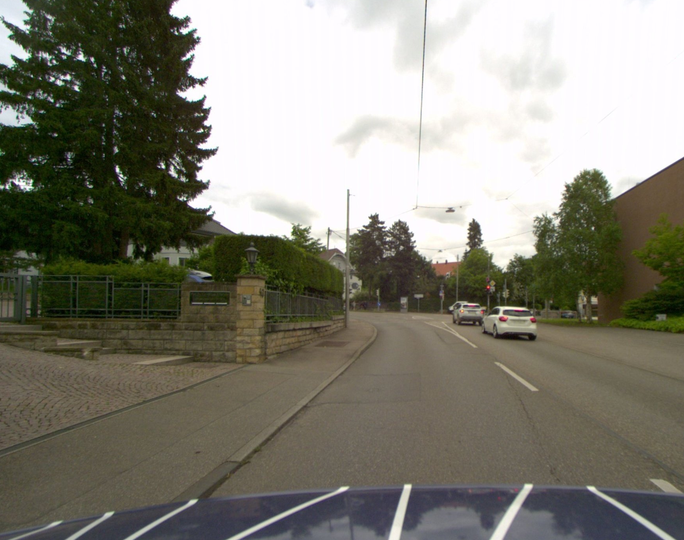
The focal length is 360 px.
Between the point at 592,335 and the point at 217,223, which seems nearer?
the point at 592,335

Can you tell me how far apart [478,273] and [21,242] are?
180 feet

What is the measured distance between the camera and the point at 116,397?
639cm

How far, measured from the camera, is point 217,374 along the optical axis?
841cm

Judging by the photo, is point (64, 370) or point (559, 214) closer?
point (64, 370)

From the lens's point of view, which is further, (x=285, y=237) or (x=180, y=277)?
(x=285, y=237)

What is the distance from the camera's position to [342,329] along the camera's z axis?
64.2 feet

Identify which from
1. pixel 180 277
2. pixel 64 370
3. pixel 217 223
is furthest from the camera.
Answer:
pixel 217 223

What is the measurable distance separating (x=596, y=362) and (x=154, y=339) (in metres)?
11.6

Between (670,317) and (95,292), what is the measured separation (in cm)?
2430

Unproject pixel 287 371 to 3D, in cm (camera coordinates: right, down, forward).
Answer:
(-122, 246, 879)

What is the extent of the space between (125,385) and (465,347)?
961 centimetres

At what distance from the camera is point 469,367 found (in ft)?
27.6

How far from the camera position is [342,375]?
8.48 m

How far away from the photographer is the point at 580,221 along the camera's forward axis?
23.4 meters

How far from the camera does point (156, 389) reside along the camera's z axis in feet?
22.8

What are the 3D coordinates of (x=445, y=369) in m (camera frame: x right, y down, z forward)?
(2.59, 2.45, 8.32)

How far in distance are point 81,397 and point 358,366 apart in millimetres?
5628

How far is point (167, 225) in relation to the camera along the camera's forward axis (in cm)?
2131

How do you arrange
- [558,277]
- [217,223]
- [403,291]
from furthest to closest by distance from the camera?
[403,291]
[217,223]
[558,277]

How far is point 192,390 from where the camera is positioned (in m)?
6.98

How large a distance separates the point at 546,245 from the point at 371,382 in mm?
23016

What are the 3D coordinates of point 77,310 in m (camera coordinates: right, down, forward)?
(-6.42, 1.10, 10.31)
